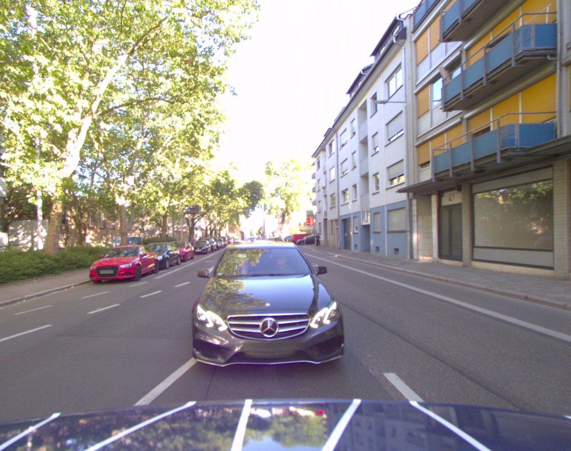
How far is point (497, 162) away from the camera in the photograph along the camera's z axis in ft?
34.2

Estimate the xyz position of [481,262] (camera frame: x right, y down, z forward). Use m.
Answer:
(7.46, 1.48, 13.34)

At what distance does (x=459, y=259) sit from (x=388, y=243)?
7.16m

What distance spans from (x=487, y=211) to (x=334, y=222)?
72.7 ft

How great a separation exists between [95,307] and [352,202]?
79.6 feet

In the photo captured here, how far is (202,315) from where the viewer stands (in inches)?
142

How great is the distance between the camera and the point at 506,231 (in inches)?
548

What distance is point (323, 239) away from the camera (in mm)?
41379

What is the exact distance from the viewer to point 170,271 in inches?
652

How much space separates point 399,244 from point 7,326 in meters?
18.8

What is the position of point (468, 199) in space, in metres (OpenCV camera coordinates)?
(7.24, -0.99, 13.97)

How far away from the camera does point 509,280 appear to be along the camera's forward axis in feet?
36.2

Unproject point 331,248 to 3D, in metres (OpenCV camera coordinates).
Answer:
(4.64, 2.56, 34.80)

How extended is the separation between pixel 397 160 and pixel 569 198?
10816 millimetres

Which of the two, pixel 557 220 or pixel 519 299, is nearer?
pixel 519 299

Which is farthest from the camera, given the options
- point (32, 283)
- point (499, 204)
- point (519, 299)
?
point (499, 204)

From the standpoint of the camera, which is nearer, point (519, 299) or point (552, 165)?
point (519, 299)

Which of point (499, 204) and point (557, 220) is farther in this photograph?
point (499, 204)

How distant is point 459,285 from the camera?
10650mm

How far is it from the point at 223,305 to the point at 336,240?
32182mm

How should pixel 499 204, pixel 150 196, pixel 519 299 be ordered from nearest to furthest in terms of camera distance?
pixel 519 299, pixel 499 204, pixel 150 196

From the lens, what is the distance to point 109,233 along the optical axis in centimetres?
4999

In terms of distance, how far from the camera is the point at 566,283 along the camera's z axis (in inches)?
387
